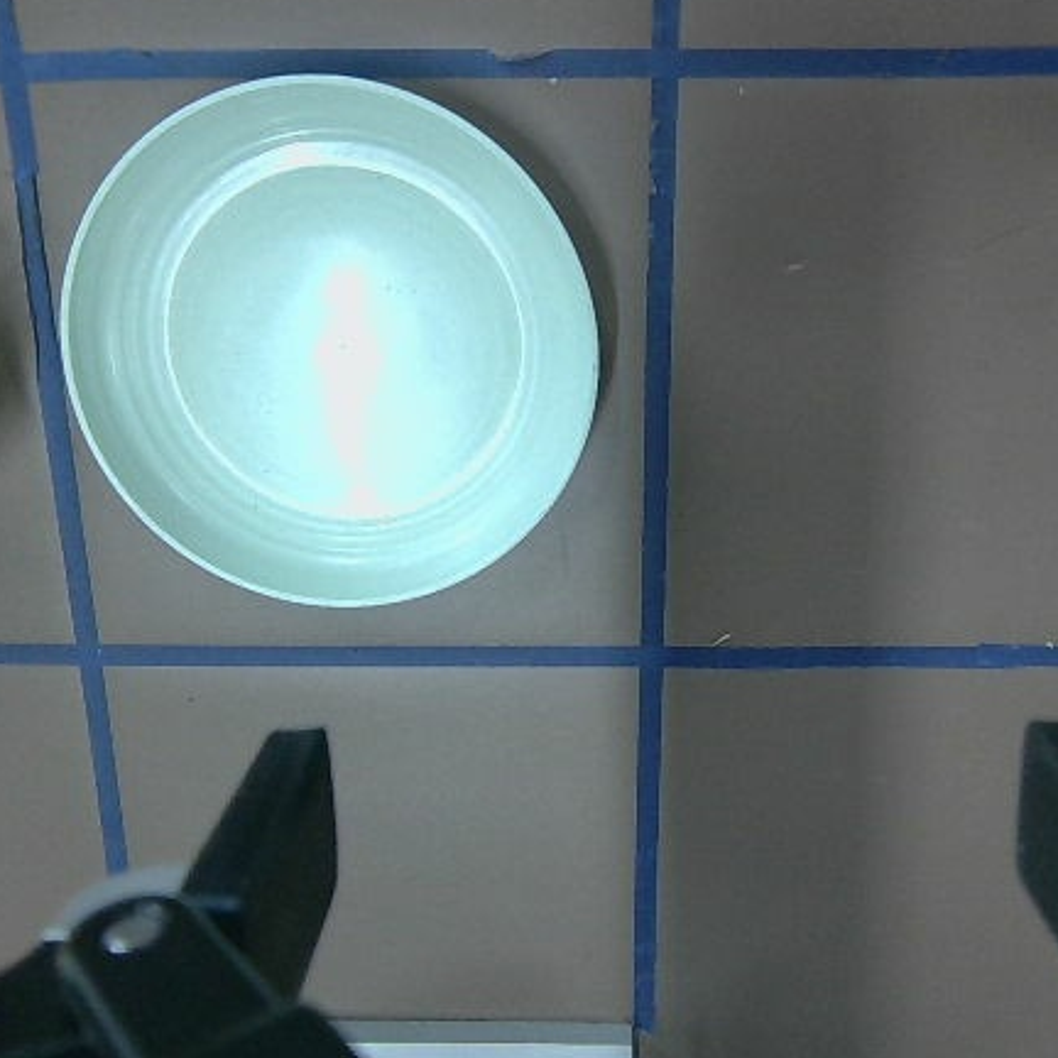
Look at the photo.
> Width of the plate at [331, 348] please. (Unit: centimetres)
19.6 centimetres
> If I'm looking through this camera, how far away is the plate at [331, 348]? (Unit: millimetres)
441 millimetres
